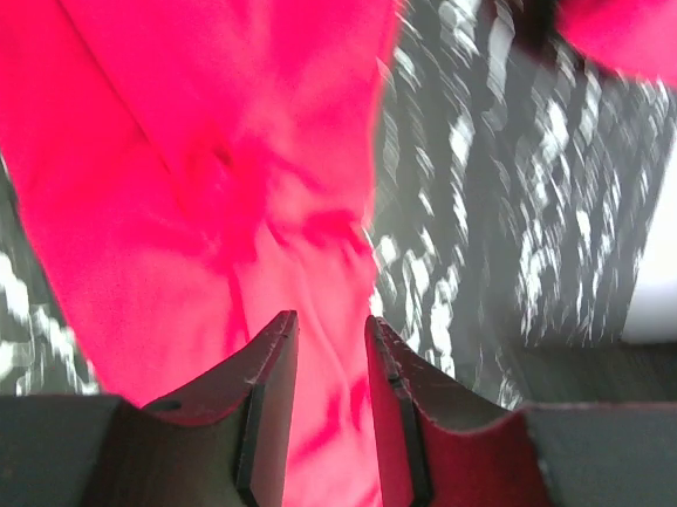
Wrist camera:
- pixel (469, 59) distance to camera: 0.319 meters.
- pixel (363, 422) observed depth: 0.382 meters.
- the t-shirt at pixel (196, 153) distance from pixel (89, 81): 0.054 meters.
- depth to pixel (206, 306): 0.261 meters.
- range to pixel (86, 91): 0.196 meters.
